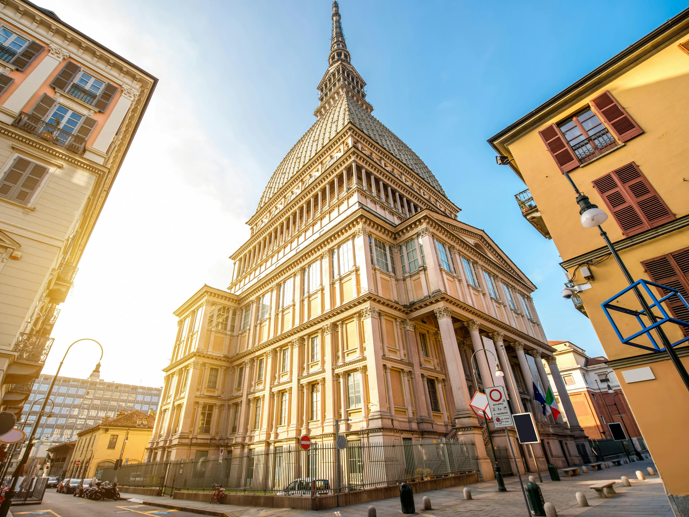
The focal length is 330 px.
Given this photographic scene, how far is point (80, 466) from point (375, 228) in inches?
2232

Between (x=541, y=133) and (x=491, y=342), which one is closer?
(x=541, y=133)

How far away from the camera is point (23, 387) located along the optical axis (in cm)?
1890

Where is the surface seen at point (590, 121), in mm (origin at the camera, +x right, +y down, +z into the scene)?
(9987, -5595, 14229)

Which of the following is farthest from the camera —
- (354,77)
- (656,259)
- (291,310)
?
(354,77)

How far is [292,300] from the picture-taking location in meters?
31.0

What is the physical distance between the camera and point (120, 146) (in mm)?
21793

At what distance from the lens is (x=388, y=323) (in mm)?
24444

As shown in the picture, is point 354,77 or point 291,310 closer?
point 291,310

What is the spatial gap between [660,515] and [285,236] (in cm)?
3405

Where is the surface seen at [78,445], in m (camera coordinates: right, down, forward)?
(-44.55, 31.18, 53.15)

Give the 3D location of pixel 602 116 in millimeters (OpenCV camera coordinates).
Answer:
(10083, -5596, 13765)

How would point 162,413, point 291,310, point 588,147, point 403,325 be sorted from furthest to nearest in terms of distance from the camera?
point 162,413
point 291,310
point 403,325
point 588,147

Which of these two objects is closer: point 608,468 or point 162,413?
point 608,468

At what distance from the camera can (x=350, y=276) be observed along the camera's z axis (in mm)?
26071

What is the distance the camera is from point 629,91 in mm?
13491

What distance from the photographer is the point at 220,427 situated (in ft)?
109

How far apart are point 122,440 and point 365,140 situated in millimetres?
53069

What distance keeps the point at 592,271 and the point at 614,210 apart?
2284mm

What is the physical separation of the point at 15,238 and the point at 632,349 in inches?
901

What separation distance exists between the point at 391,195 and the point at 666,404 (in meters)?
28.2

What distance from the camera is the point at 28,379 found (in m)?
14.6

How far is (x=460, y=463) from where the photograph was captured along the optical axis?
64.3 feet
